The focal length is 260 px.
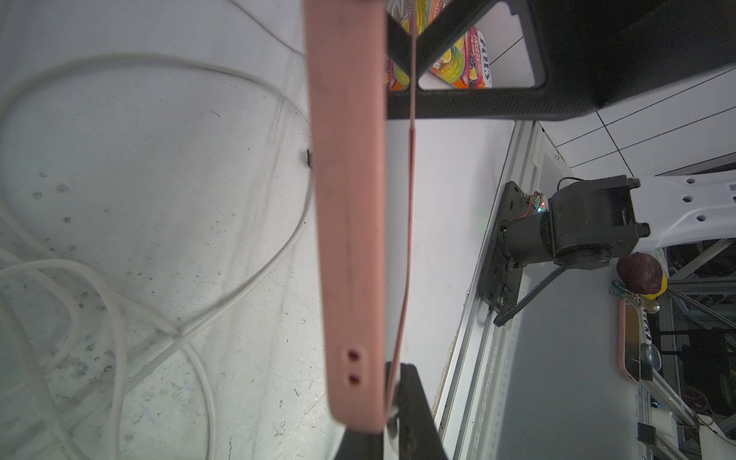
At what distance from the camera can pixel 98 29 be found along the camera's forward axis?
17.4 centimetres

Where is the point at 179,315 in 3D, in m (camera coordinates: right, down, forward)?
(-0.134, 0.053, 0.171)

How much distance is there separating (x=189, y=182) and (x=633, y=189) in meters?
0.406

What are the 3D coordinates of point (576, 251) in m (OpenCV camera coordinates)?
(0.222, 0.021, 0.293)

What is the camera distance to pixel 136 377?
0.154 metres

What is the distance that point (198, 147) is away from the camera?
19.5 centimetres

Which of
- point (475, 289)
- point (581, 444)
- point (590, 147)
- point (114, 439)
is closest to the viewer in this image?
point (114, 439)

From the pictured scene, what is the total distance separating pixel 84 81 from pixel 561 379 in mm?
620

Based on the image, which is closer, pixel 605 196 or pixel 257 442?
pixel 257 442

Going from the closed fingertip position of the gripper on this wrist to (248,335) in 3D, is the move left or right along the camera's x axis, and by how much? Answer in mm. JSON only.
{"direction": "left", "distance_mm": 99}

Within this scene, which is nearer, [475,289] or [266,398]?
[266,398]

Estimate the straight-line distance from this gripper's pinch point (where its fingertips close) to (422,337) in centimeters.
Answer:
19.7

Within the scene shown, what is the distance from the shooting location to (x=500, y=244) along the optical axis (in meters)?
0.363

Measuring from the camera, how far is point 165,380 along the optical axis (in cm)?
16.2

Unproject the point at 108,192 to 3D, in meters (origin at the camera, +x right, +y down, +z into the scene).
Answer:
(-0.173, -0.023, 0.163)

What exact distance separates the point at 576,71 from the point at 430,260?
0.769 feet

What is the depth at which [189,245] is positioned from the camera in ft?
0.594

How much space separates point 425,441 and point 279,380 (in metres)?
0.173

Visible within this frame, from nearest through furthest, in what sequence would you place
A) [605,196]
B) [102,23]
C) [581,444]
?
[102,23], [605,196], [581,444]

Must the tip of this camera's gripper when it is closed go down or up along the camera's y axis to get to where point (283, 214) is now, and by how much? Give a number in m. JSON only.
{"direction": "up", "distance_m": 0.064}

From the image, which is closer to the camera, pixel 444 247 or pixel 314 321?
pixel 314 321

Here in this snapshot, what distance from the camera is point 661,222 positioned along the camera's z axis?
0.249 metres

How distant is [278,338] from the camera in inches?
7.94

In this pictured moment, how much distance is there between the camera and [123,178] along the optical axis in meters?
0.168

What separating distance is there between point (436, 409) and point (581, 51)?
29.9 cm

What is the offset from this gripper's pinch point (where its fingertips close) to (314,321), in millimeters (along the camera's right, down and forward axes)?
(-57, 21, 124)

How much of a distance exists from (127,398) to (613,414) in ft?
2.328
